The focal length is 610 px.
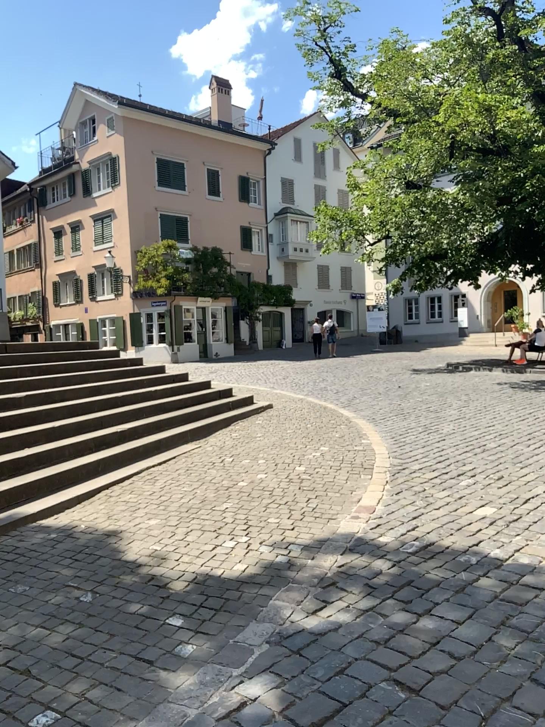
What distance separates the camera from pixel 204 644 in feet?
9.48

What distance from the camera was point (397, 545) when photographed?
4055 mm

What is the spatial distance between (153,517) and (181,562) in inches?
34.9

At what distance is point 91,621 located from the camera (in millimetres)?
3117

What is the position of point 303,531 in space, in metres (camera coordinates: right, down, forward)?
(0.22, 1.22, 4.38)

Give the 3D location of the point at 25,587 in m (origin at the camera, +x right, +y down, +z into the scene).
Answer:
(-1.43, 1.31, 3.51)

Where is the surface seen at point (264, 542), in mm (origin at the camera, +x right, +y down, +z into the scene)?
(-66, 1248, 4188)

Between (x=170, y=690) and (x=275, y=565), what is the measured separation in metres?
1.33

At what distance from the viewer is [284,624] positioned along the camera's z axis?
3.06 metres

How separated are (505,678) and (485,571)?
3.51ft

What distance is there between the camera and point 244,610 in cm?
322

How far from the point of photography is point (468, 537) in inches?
163

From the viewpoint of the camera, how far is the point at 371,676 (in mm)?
2578

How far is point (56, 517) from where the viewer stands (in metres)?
4.68

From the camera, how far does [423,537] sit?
4.18 m
